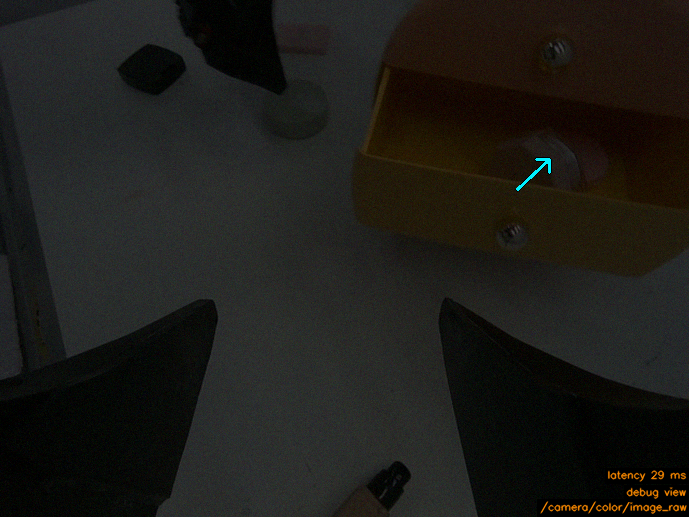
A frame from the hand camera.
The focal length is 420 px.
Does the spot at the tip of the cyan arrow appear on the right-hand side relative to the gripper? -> yes
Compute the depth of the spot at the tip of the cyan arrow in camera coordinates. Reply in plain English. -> 28 centimeters, roughly.
